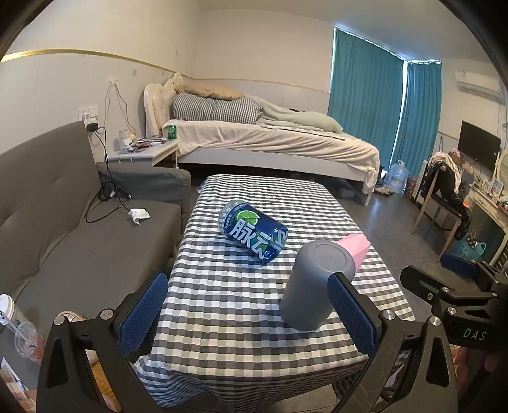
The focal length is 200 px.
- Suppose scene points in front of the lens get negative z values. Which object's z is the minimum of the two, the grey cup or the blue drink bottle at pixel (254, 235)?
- The blue drink bottle
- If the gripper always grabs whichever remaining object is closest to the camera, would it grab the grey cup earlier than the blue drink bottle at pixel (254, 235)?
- Yes
